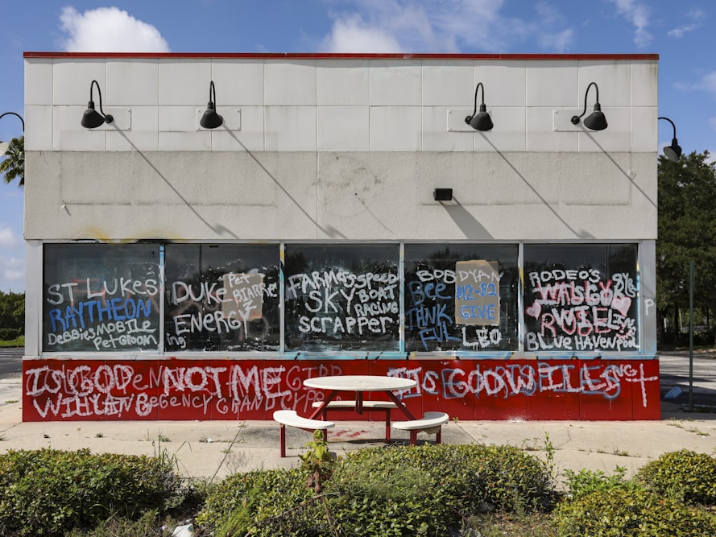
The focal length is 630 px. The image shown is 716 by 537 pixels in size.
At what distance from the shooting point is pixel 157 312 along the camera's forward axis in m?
9.12

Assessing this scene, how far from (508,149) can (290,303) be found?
12.9ft

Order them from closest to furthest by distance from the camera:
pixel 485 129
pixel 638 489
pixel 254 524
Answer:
pixel 254 524, pixel 638 489, pixel 485 129

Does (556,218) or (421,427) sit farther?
(556,218)

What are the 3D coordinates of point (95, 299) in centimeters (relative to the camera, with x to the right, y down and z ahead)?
(-384, 46, 912)

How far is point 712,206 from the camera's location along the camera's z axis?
34.8 metres

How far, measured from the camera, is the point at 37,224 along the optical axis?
9029mm

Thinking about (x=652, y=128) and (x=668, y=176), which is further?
(x=668, y=176)

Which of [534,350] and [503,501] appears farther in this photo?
[534,350]

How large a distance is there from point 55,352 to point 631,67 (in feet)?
30.8

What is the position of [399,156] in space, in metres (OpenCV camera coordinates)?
(0.60, -1.64, 9.21)

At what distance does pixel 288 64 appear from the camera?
30.1 feet

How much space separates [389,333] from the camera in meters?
9.17

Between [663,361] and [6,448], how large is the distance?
2283 centimetres

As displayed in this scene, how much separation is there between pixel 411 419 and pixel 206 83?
18.5ft

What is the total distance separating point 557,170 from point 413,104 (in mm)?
2335

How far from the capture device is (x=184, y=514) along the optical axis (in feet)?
16.3

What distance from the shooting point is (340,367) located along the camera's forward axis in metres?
9.01

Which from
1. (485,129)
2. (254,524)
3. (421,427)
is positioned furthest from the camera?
(485,129)

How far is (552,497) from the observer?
5.17m

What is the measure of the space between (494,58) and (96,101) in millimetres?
5878

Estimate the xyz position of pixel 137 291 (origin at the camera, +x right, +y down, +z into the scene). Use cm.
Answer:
(-324, 34, 915)

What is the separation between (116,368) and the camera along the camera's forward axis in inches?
353
